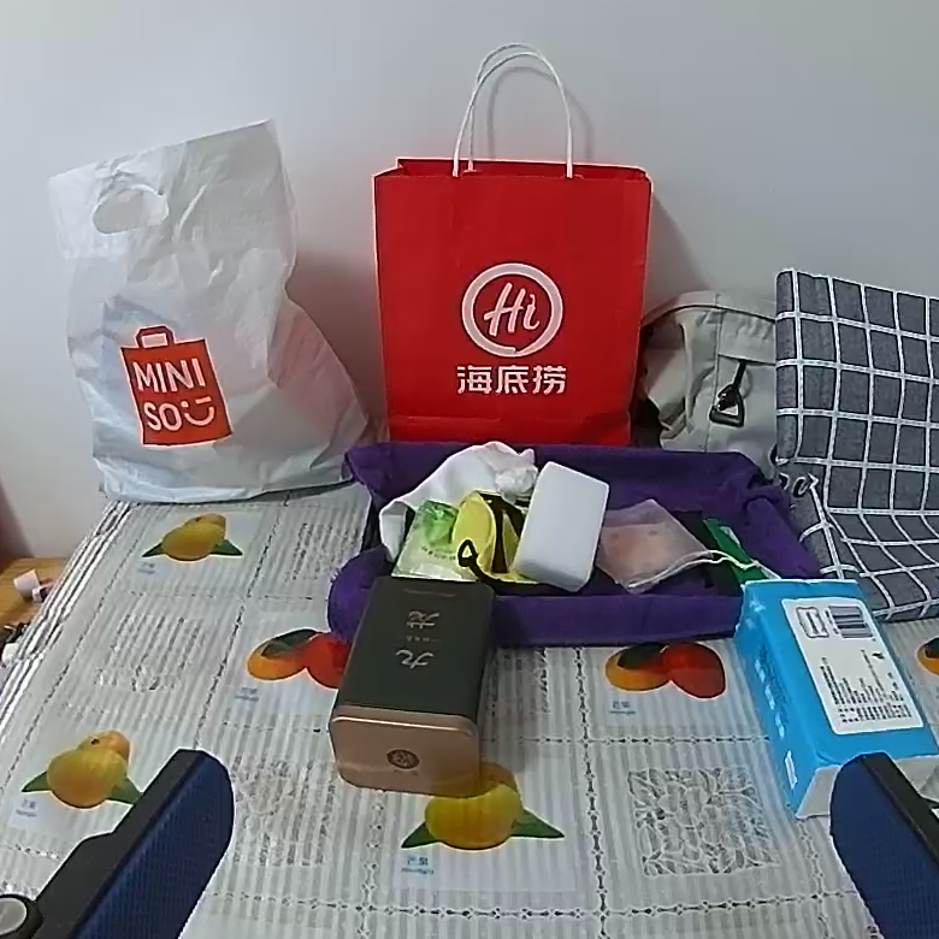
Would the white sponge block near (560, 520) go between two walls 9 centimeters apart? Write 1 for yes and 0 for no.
1
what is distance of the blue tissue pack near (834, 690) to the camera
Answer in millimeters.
410 millimeters
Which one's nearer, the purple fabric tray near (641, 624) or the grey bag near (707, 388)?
the purple fabric tray
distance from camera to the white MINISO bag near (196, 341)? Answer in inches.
19.9 inches
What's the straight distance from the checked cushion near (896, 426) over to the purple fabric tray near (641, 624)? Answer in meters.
0.333 meters
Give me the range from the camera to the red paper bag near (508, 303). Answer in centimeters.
60.4 centimeters
